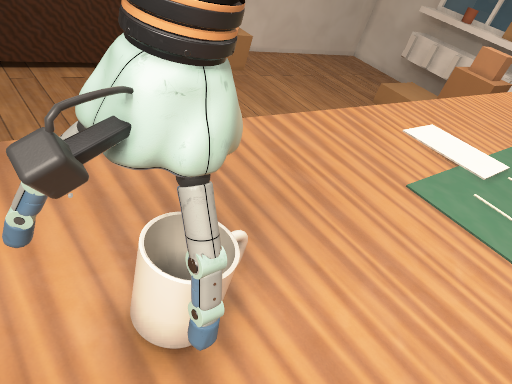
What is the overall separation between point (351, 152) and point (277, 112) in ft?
6.617

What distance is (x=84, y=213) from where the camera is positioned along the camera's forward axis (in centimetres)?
46.5

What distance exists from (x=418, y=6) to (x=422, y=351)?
4485 mm

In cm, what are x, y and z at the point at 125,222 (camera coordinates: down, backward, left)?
(3.6, -47.2, 15.5)

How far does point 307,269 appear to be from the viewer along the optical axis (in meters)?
0.497

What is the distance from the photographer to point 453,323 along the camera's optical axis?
1.620 feet

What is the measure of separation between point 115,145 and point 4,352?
0.237 m

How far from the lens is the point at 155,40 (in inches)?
7.12

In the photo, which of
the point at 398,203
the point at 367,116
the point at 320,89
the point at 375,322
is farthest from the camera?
the point at 320,89

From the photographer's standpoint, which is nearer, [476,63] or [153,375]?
[153,375]

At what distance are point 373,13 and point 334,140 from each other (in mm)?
4294

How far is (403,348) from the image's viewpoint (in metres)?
0.440

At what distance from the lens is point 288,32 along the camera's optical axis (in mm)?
3901

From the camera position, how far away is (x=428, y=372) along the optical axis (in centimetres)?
42.3

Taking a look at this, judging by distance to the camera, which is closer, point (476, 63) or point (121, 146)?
point (121, 146)

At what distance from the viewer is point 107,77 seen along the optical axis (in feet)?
0.659

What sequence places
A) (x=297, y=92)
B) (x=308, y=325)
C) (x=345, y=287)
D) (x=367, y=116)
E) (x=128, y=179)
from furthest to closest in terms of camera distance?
(x=297, y=92)
(x=367, y=116)
(x=128, y=179)
(x=345, y=287)
(x=308, y=325)

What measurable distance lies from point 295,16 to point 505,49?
194.1 cm

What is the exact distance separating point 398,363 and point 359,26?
4.712 metres

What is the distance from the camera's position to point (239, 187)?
23.50 inches

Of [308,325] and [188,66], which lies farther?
[308,325]

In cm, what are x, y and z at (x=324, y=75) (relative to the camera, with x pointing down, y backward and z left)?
(-111.2, -379.8, -65.4)

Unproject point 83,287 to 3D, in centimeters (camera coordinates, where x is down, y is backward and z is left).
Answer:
(9.3, -38.7, 16.8)
